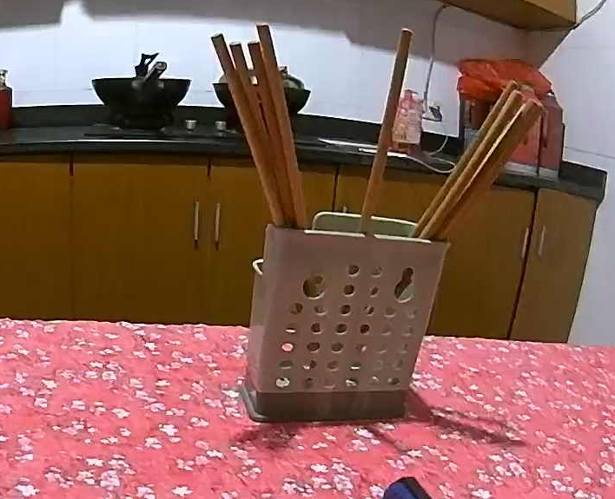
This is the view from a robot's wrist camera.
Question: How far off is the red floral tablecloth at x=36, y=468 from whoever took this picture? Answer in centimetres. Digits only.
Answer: 27

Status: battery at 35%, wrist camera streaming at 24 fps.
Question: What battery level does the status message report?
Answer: 35%

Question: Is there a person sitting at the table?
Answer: No, nobody is visible at the table.

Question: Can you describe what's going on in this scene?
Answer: A perforated plastic holder with wooden chopsticks stands on a table covered in a red cloth with a white flower pattern. Behind it is a kitchen with wooden cabinets, a dark countertop and dark pans on top.

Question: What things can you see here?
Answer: Chopsticks, a plastic holder, a floral tablecloth, dark pans, a countertop and wooden cabinets.

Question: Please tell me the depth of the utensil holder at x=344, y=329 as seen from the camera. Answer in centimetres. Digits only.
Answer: 38

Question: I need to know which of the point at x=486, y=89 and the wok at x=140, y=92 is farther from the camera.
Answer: point at x=486, y=89

